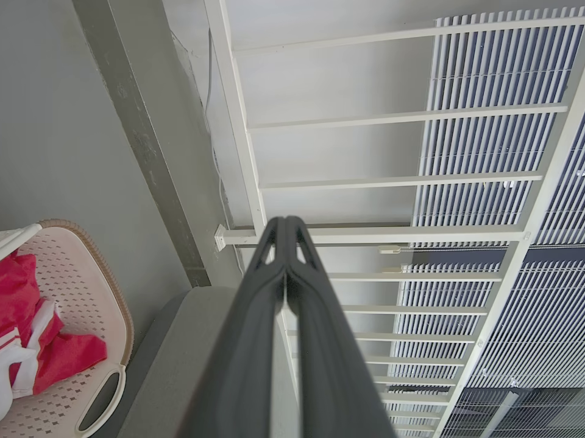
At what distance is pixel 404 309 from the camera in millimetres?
1200

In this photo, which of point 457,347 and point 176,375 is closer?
point 176,375

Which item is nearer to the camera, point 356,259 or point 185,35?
point 185,35

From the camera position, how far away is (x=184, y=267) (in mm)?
932

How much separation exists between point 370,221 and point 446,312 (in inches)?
17.77

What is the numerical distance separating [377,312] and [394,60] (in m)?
0.892

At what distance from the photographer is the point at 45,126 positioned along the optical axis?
1.540 ft

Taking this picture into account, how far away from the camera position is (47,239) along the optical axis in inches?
14.99

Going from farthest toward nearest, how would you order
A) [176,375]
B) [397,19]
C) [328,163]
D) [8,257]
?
[328,163]
[397,19]
[176,375]
[8,257]

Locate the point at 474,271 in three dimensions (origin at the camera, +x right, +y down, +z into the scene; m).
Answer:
(0.652, 0.187, 1.108)

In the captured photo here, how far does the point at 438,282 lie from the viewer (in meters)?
1.142

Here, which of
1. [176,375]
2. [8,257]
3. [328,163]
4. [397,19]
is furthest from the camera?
[328,163]

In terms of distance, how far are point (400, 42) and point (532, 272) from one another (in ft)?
3.070

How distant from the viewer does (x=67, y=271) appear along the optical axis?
43.1cm

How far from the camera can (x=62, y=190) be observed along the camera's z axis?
0.504 m

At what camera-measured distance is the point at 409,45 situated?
2.798ft

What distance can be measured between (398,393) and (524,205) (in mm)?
1067

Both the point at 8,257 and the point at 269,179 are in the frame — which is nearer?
the point at 8,257

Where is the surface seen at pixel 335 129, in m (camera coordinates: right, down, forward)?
(0.145, -0.309, 1.024)

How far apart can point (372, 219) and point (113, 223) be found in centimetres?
89.7

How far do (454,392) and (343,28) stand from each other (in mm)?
1543

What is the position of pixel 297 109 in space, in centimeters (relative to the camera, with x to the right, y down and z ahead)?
(1.3, -37.2, 99.8)

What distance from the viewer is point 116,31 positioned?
54.5 cm
